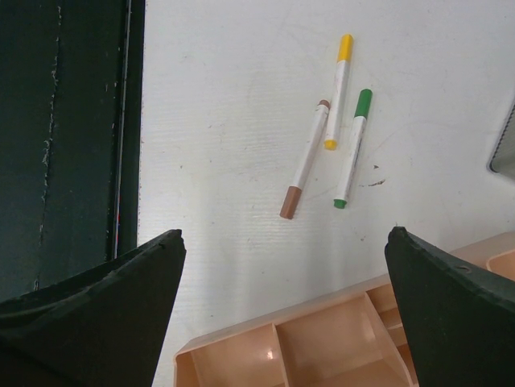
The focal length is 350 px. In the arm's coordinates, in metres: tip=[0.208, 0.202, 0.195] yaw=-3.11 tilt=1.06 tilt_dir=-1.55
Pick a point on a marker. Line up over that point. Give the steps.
Marker: pixel (366, 94)
Going straight down, the gripper lands at: (283, 249)
Offset right in the picture ~ 0.084 m
Offset up in the picture ~ 0.152 m
Picture right, in the arm's axes = (cos(yaw), sin(yaw)) = (cos(-3.11), sin(-3.11)) = (-1.000, -0.032)
Picture up, in the arm's axes = (-sin(yaw), cos(yaw)) = (0.032, -1.000)
Move = offset right * picture right + offset up * picture up = 0.084 * (-1.000, -0.032) + 0.152 * (0.032, -1.000) = (-0.079, -0.155) m
Target = tip + move = (0.208, 0.202) + (-0.079, -0.155) = (0.129, 0.047) m
Distance to move = sqrt((-0.079)**2 + (-0.155)**2) = 0.174 m
Lined up before the move (within 0.02 m)? 0.174 >= 0.02, so no
